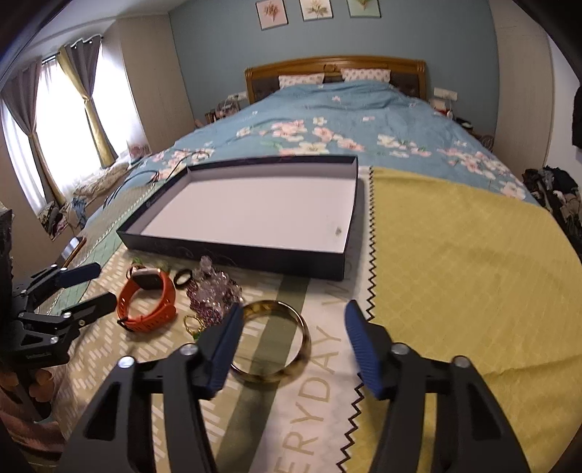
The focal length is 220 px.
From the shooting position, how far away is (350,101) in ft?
4.21

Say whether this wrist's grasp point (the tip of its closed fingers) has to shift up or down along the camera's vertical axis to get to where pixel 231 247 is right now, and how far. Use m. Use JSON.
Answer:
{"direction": "up", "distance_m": 0.040}

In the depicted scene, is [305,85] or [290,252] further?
[305,85]

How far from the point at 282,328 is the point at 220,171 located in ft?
0.96

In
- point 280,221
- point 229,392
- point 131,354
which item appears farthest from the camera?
point 280,221

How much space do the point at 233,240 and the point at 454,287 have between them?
0.22 metres

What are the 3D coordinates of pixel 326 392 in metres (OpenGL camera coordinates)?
(0.021, -0.084, -0.114)

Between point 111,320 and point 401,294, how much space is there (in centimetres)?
27.9

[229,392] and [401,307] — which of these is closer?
[229,392]

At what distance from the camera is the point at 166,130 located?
6.756 ft

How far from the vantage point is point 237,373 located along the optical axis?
0.427 feet

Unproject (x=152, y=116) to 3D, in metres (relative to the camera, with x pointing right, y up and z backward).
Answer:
(-1.571, 1.531, -1.807)

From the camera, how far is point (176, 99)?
202.0cm

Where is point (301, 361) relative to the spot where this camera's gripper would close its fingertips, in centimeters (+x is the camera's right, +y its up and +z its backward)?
(0.5, -3.4, -0.3)

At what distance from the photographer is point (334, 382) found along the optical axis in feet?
0.39

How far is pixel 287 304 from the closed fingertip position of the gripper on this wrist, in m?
0.04

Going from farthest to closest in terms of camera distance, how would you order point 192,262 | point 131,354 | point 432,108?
point 432,108, point 192,262, point 131,354

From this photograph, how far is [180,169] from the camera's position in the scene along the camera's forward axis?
0.78 meters

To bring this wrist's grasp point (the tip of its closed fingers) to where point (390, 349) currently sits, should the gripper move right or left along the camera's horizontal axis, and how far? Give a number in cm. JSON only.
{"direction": "right", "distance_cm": 3.7}

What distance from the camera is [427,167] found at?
470 mm

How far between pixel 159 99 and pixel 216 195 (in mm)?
2666

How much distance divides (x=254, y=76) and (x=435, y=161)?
7.174ft

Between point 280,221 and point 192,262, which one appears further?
point 280,221

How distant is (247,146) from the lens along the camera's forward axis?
23.54 inches

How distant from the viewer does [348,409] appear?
10.4 cm

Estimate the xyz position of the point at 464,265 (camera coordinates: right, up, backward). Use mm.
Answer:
(157, -12, -159)

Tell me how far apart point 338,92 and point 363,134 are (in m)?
1.09
